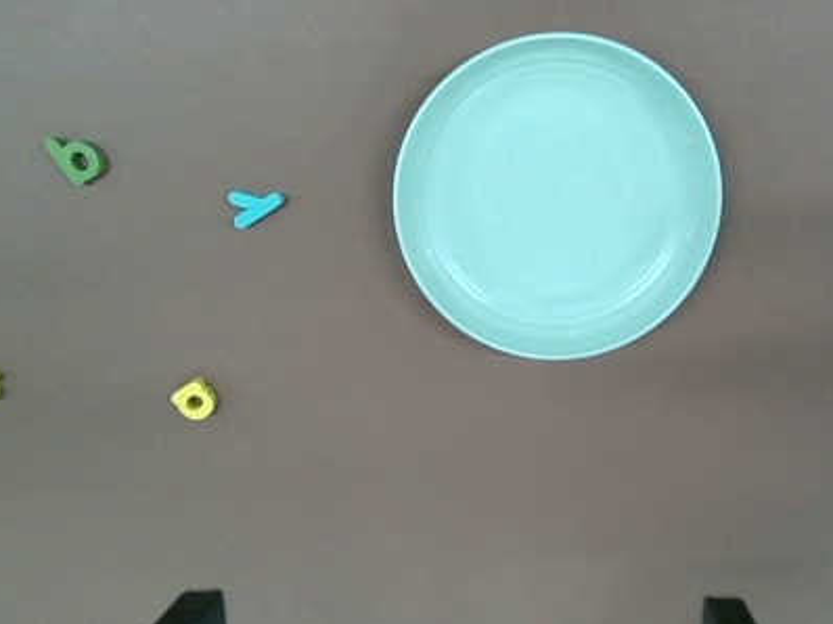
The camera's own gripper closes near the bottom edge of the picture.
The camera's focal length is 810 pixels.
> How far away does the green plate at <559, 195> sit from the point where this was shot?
51 cm.
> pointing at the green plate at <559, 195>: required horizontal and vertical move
4 cm right, 10 cm up.
